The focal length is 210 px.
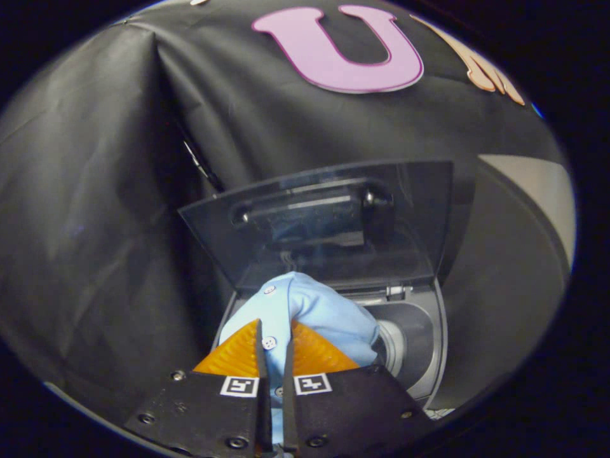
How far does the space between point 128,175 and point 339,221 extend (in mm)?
310

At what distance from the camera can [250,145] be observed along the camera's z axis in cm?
38.7

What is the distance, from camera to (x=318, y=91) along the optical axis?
0.992 ft

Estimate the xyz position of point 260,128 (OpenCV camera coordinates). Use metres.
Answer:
(-0.082, -0.231, 0.365)

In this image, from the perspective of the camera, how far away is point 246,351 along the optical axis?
8.9 centimetres

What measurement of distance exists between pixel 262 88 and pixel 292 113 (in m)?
0.085

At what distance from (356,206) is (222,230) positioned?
0.183 metres

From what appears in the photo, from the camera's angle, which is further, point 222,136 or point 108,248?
point 222,136

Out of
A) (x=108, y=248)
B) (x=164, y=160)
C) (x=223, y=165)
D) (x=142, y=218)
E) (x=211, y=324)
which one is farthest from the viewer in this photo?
(x=223, y=165)

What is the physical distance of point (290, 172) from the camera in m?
0.434

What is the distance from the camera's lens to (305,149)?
0.395 m

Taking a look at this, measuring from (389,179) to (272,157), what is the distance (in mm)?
288

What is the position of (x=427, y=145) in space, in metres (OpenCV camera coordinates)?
(0.260, -0.197, 0.342)

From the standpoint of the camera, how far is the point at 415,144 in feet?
1.145

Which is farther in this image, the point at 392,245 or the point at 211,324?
the point at 211,324

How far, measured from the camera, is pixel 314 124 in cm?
35.3

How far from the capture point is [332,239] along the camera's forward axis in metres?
0.257
